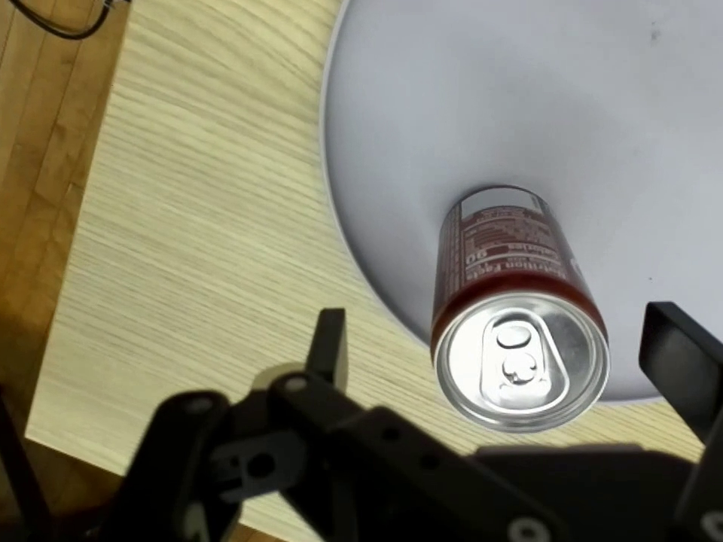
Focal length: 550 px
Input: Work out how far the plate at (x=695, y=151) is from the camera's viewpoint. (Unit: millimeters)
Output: Approx. 233 mm.
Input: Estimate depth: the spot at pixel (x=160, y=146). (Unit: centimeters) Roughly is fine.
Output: Approx. 27 cm.
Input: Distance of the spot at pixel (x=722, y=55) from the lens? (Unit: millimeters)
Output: Approx. 217 mm.
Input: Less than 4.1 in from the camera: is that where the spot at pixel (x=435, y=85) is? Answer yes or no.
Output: No.
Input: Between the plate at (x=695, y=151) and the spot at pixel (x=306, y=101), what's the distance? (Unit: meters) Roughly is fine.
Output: Approx. 0.17 m.
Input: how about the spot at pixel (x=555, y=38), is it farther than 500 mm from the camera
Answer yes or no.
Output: No.
